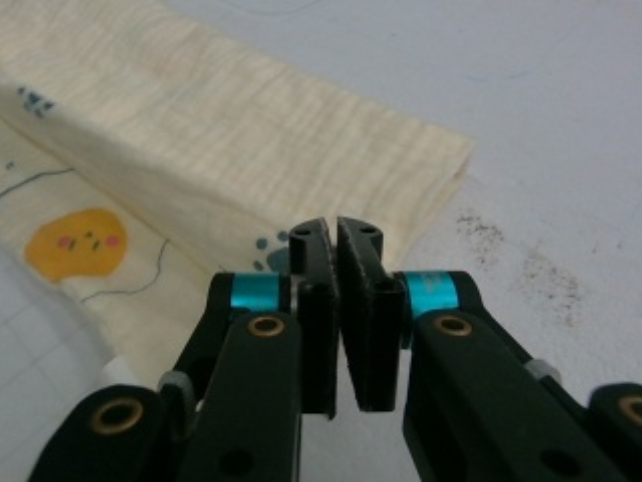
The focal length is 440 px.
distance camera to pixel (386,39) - 0.252 m.
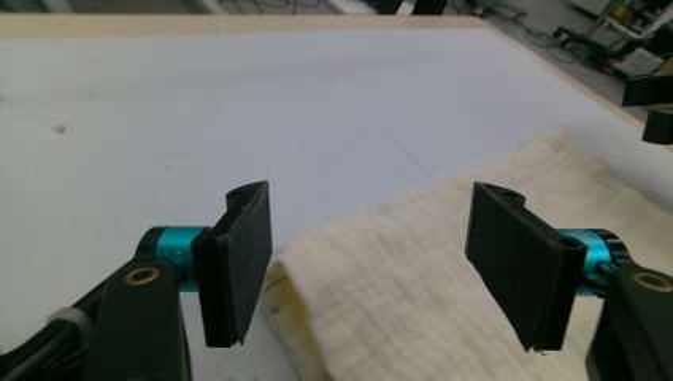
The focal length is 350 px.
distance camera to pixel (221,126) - 0.212 m.
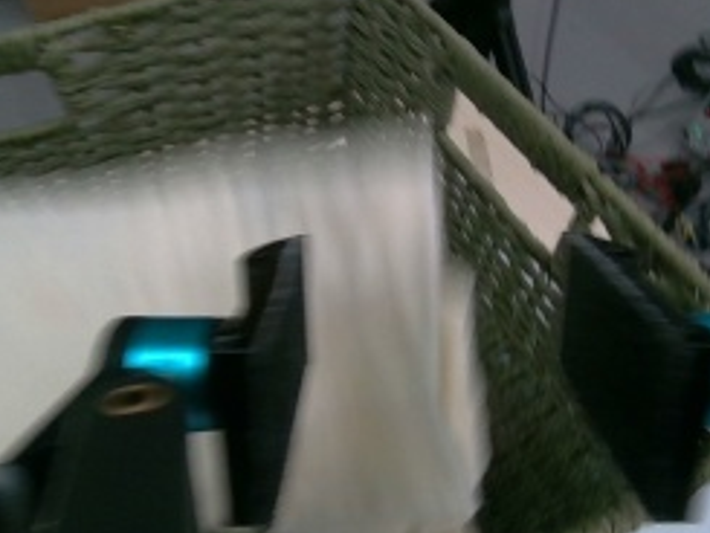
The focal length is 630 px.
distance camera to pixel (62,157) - 0.296 m.
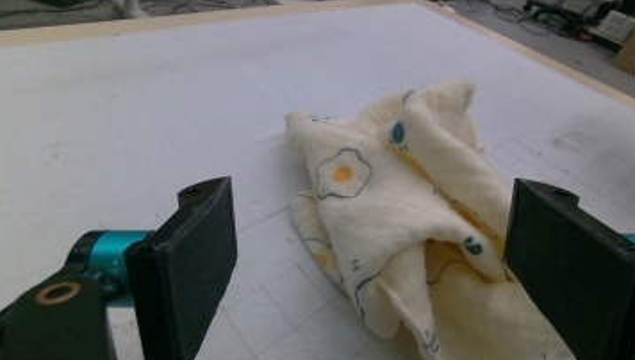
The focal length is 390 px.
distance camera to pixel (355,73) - 0.340 m.
